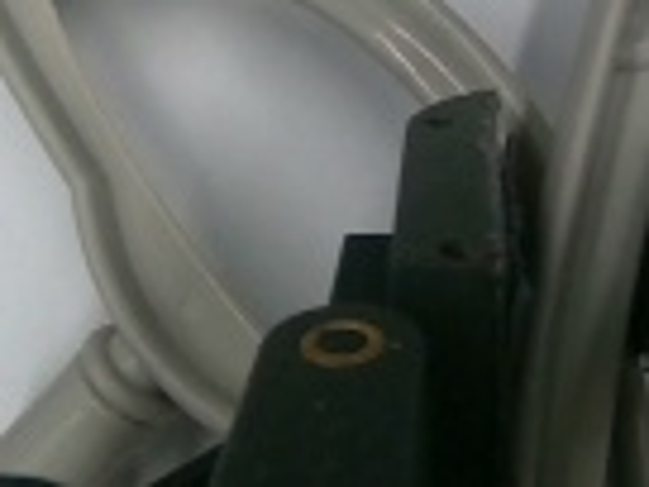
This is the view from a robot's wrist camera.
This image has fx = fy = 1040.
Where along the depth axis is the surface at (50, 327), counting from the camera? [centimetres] 15.6 centimetres
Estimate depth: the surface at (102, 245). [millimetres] 117 millimetres
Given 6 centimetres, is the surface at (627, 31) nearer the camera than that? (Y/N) N
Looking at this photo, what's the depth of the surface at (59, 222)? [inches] 6.2 inches
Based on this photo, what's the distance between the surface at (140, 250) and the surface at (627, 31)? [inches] 2.3 inches
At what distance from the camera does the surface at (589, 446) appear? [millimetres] 88 millimetres
